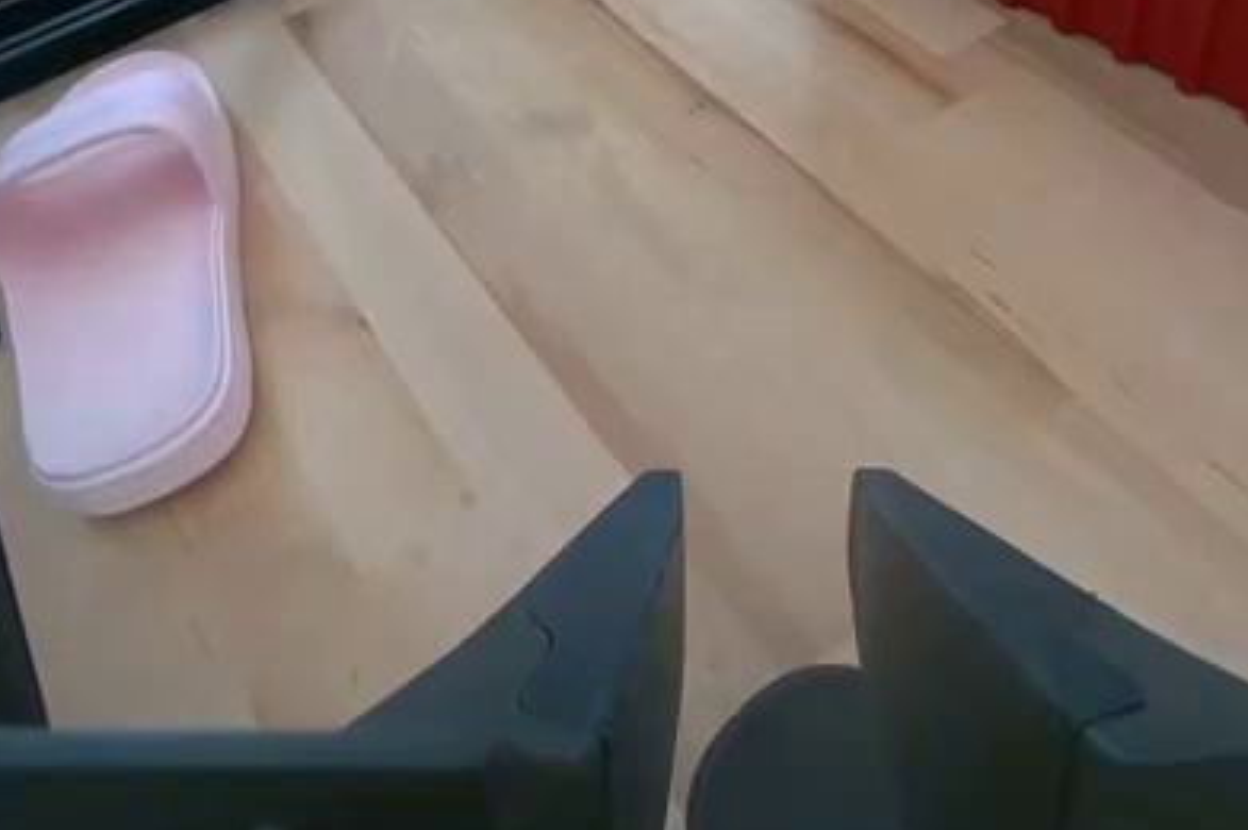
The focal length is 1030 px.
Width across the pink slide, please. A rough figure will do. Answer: Around 4 inches.
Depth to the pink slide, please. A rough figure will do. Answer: Around 17 inches.
